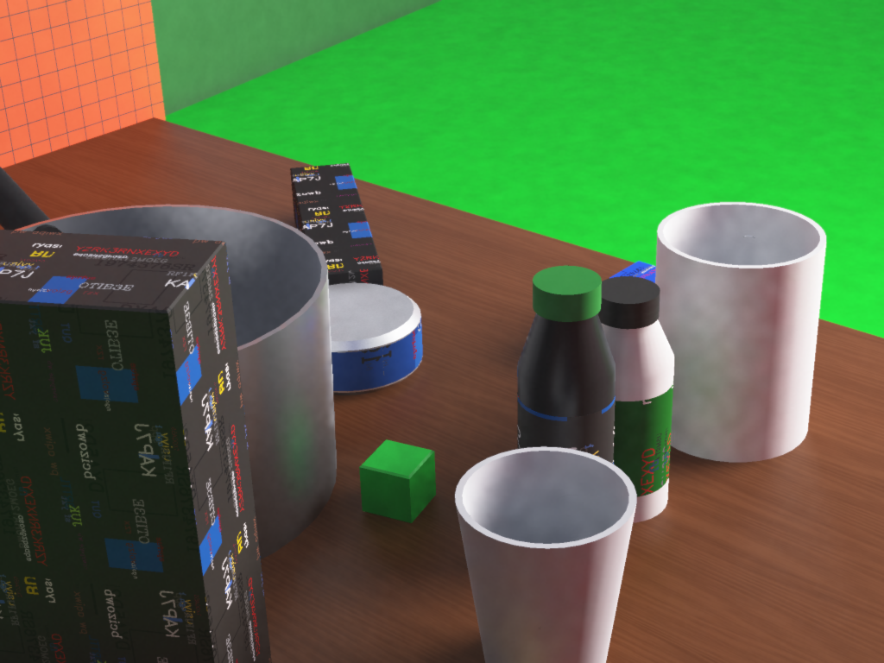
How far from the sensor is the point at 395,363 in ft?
2.708

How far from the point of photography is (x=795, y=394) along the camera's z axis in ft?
2.442

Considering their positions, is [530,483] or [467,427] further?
[467,427]

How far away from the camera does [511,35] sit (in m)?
4.641

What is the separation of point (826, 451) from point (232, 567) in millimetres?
353

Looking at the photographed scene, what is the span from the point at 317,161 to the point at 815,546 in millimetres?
3069

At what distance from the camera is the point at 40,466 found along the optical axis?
507 mm

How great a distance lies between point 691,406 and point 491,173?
9.326 ft

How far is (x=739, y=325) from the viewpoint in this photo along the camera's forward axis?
2.348 ft

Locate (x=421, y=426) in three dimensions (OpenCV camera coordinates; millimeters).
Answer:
(-11, 53, 794)

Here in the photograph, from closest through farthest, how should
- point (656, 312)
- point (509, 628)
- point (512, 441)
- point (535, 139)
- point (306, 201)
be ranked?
point (509, 628) < point (656, 312) < point (512, 441) < point (306, 201) < point (535, 139)

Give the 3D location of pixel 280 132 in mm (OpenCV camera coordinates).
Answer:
(-433, -535, 3875)

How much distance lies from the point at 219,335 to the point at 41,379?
6.4 centimetres

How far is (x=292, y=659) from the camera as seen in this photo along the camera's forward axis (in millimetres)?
623

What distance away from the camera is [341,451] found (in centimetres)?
77.4

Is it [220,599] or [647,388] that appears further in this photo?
[647,388]

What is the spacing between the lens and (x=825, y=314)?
281.8 centimetres
